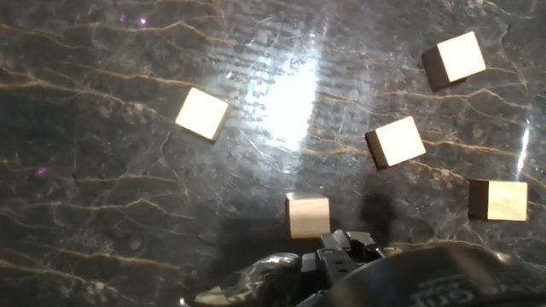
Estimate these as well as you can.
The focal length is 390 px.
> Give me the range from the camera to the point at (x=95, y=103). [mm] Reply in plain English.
The point at (x=95, y=103) appears at a camera distance of 314 mm.
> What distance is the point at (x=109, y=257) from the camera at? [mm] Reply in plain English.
Along the camera's viewing axis, the point at (x=109, y=257) is 313 mm out.
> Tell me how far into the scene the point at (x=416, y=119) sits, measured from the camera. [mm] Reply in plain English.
The z-distance from the camera to the point at (x=416, y=119) is 323 mm.
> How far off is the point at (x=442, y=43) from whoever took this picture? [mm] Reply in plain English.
The distance from the camera to the point at (x=442, y=43) is 295 mm.
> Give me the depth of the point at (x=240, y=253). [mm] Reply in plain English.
Measured from the camera, the point at (x=240, y=253) is 317 mm away.
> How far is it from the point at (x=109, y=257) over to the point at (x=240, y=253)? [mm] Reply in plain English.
The distance from the point at (x=109, y=257) to the point at (x=240, y=253) is 105 mm.
